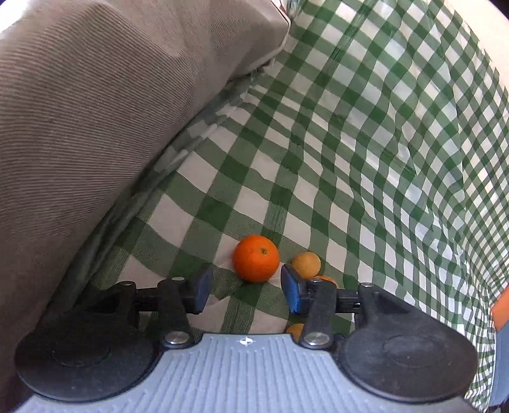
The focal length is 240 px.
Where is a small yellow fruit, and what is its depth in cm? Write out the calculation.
Location: (306, 264)
Edges: (298, 253), (316, 274)
Size in the image = √((316 − 298)² + (274 − 253)²) = 28 px
True size ≈ 2.6 cm
Depth = focal length × true size / size in the image = 240 × 2.6 / 28 = 22.3 cm
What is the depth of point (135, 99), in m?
0.090
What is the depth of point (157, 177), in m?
0.176
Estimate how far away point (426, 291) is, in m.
0.334
